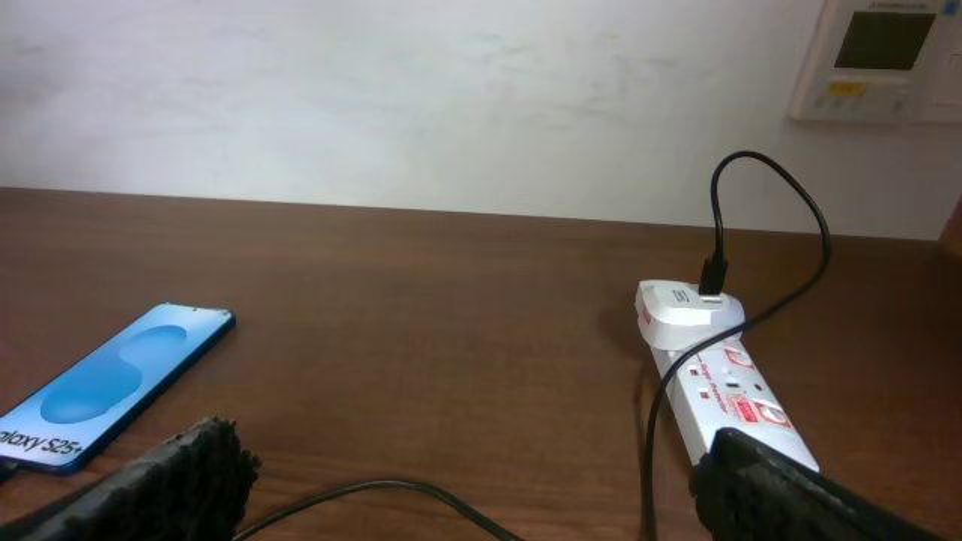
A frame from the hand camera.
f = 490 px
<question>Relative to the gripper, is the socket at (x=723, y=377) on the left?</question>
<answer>nope</answer>
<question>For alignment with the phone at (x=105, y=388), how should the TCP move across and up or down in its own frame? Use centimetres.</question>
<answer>To line the gripper up with the phone at (x=105, y=388) in its own frame, it should move 25.0 cm to the left and 13.7 cm down.</answer>
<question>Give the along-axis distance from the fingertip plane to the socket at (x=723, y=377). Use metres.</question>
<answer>Approximately 0.199 m.</answer>
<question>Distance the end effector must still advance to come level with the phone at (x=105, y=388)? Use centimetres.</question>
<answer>The phone at (x=105, y=388) is 18.8 cm ahead.</answer>
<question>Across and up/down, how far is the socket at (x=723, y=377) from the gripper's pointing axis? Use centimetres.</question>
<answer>Move 16.7 cm to the right and 13.4 cm down.</answer>
